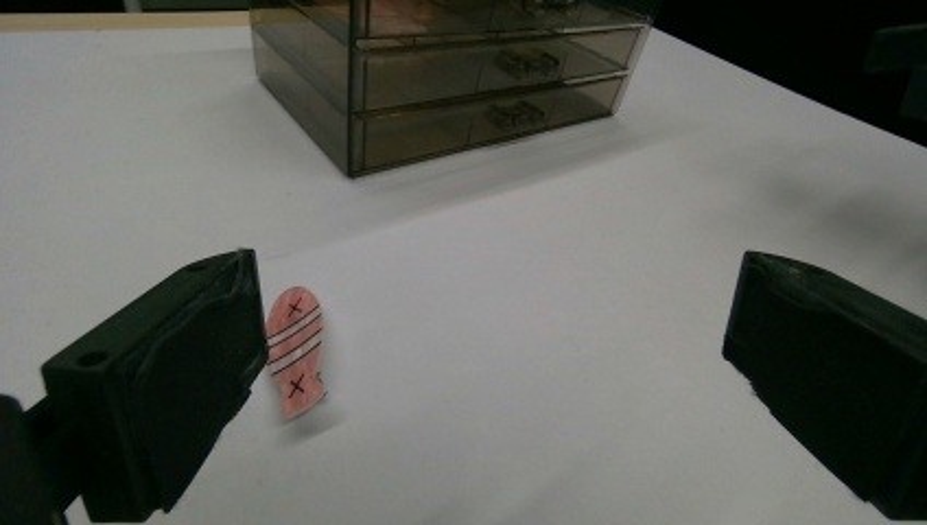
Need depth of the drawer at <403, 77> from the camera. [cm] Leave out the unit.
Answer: 23.2
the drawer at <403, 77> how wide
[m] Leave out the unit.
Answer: 0.026
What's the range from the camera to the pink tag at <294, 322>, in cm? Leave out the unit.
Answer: 17.0
